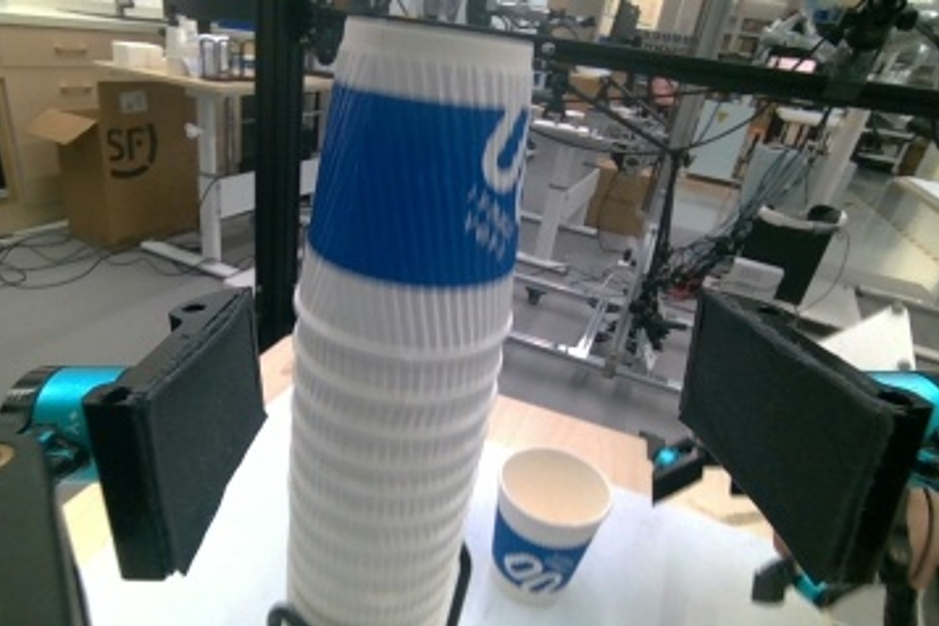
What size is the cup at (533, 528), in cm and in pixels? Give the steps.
Real span ≈ 10.6 cm
Edge pixels: (502, 584), (574, 456)
Apparent span = √((574 - 502)² + (584 - 456)²) = 147 px
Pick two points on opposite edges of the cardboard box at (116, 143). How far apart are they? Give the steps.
Real span ≈ 59.0 cm
Edge pixels: (100, 88), (143, 237)
Apparent span = √((143 - 100)² + (237 - 88)²) = 155 px
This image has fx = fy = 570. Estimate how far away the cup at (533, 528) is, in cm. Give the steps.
Distance from the camera = focal length · real span / apparent span = 570 · 10.6 / 147 = 41.1 cm
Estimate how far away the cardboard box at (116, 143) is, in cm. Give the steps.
Distance from the camera = focal length · real span / apparent span = 570 · 59.0 / 155 = 217.0 cm
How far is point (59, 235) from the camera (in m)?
2.375
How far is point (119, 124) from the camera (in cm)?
212.8
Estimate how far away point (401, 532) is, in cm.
21.2
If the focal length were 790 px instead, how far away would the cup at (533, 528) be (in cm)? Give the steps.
Distance from the camera = focal length · real span / apparent span = 790 · 10.6 / 147 = 57.0 cm
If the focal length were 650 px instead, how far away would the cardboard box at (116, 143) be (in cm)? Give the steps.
Distance from the camera = focal length · real span / apparent span = 650 · 59.0 / 155 = 247.4 cm
